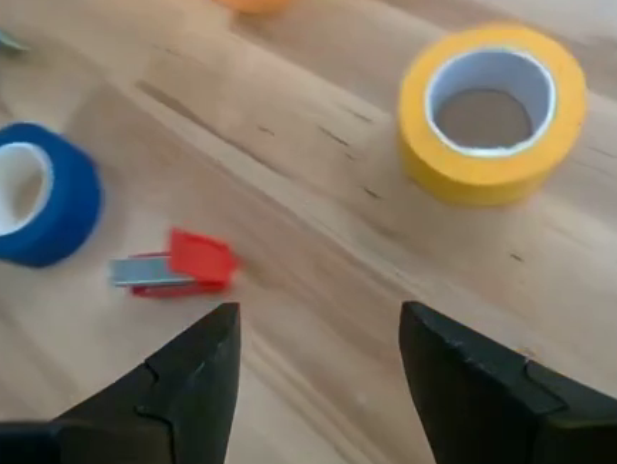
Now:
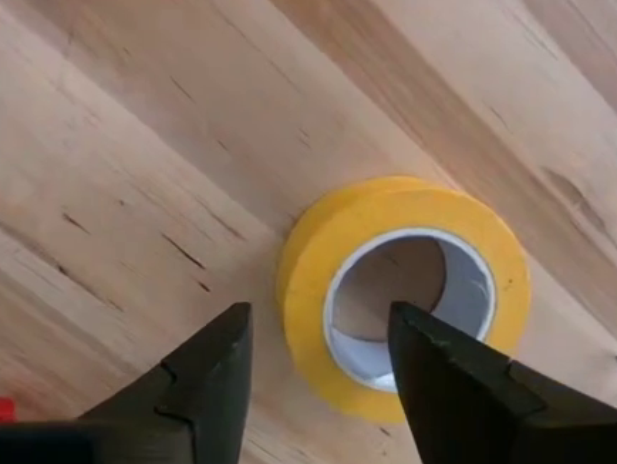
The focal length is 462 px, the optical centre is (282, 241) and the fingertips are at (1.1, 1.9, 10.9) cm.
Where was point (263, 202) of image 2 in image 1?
[382, 99]
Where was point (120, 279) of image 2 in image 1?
[293, 160]
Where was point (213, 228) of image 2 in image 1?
[354, 119]
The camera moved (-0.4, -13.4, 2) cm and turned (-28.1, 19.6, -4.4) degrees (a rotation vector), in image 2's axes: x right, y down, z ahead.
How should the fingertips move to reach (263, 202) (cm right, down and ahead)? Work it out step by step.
Same point in image 1: (382, 99)
Lens distortion: small
Corrected for the turn = (382, 99) rotated by (28.1, -19.6, 4.4) degrees = (250, -211)
Parallax in y = -211 − 202 = -413 px
Pixels from centre = -211 − 241 = -452 px
Depth = (focal length × move down − pixels from centre × move ahead) ÷ parallax = (462 × (-13.4) − (-452) × 2) ÷ (-413) = (-6190.8 − (-904)) ÷ (-413) = -5286.8 ÷ (-413) = 12.8 cm
Right of the camera = (x − centre x) × depth ÷ focal length = (263 − 282) × 12.8 ÷ 462 = -0.5 cm
Down from the camera = (y − centre y) × depth ÷ focal length = (202 − 241) × 12.8 ÷ 462 = -1.1 cm
Offset = (right, down, depth) − fingertips = (-0.5, -1.1, 12.8) − (1.1, 1.9, 10.9) = (-1.6, -3.0, 1.9) cm
Between the fingers? no
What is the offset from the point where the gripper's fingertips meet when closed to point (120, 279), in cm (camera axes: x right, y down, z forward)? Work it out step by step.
Same point in image 1: (293, 160)
Lens distortion: small
Corrected for the turn = (293, 160) rotated by (28.1, -19.6, 4.4) degrees = (127, -143)
Parallax in y = -143 − 279 = -422 px
Pixels from centre = -143 − 241 = -384 px
Depth = (focal length × move down − pixels from centre × move ahead) ÷ parallax = (462 × (-13.4) − (-384) × 2) ÷ (-422) = (-6190.8 − (-768)) ÷ (-422) = -5422.8 ÷ (-422) = 12.9 cm
Right of the camera = (x − centre x) × depth ÷ focal length = (120 − 282) × 12.9 ÷ 462 = -4.5 cm
Down from the camera = (y − centre y) × depth ÷ focal length = (279 − 241) × 12.9 ÷ 462 = 1.1 cm
Offset = (right, down, depth) − fingertips = (-4.5, 1.1, 12.9) − (1.1, 1.9, 10.9) = (-5.6, -0.8, 2.0) cm
Between the fingers? no
